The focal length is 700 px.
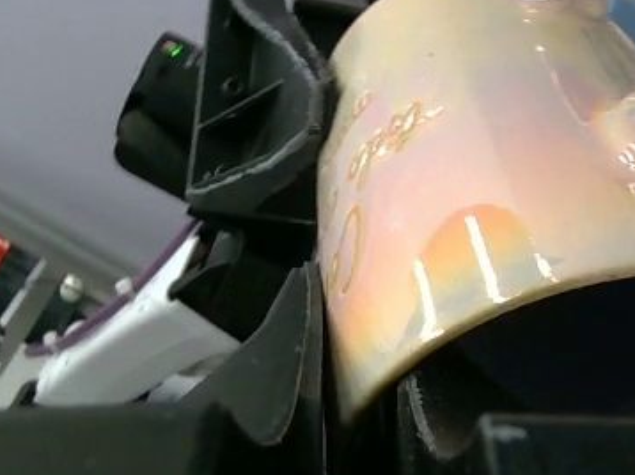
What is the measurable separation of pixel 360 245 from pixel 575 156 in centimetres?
3.9

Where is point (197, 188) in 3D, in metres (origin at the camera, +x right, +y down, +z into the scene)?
(-0.037, -0.016, 0.222)

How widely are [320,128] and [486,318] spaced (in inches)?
3.22

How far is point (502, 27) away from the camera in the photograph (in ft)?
0.44

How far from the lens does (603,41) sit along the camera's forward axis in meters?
0.13

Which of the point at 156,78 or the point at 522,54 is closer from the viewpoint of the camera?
the point at 522,54

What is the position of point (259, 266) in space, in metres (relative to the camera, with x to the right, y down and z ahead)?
(-0.028, 0.014, 0.354)

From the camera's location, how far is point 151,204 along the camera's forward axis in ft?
2.43

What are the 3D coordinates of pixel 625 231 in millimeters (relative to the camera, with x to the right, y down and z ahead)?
(42, -1, 93)

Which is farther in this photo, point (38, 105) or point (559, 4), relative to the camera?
point (38, 105)

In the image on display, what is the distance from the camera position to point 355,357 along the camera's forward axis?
10.4 cm

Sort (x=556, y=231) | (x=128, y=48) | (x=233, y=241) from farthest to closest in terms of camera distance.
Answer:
1. (x=128, y=48)
2. (x=233, y=241)
3. (x=556, y=231)

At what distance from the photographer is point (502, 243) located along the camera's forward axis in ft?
0.32

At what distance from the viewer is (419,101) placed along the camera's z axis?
13.1 centimetres

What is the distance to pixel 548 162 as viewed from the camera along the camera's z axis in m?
0.10

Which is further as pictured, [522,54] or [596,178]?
[522,54]

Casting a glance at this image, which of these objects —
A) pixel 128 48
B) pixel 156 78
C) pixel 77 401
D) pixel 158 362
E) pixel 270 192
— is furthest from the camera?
pixel 128 48

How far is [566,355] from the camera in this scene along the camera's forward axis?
0.490 feet

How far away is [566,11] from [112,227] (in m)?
0.68

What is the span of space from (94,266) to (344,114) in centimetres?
66.8

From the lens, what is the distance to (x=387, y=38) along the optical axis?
15.3 cm

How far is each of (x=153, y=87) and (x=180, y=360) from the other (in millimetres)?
208
